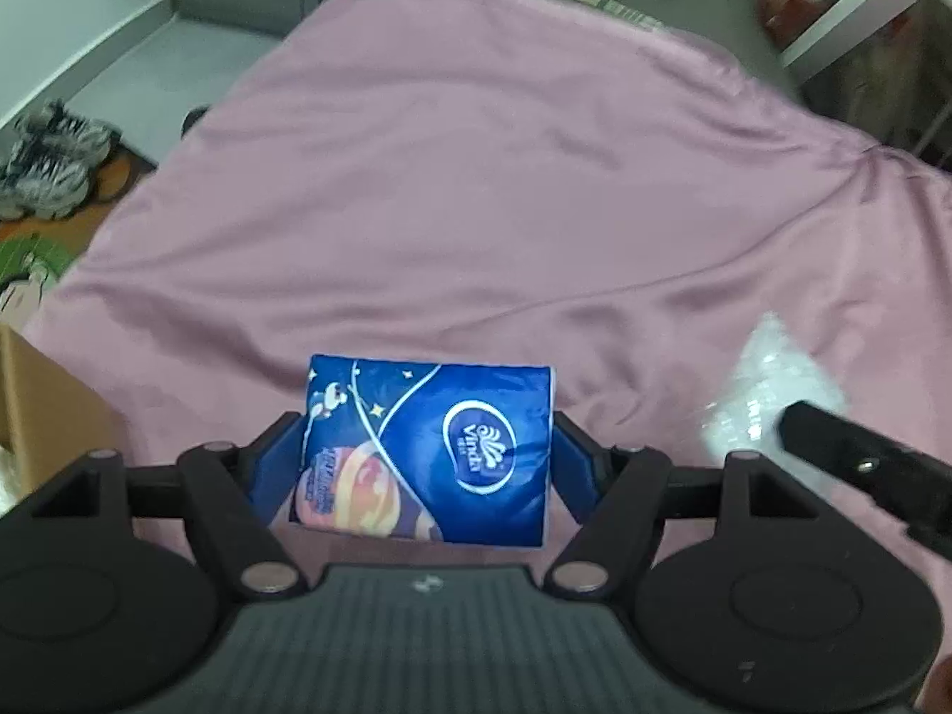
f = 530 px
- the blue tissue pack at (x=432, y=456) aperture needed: 6.1 centimetres
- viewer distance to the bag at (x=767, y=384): 15.4 centimetres
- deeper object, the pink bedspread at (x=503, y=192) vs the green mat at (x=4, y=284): The green mat
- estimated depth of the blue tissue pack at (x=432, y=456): 12.4 centimetres
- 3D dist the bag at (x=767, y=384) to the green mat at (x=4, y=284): 106.6 centimetres
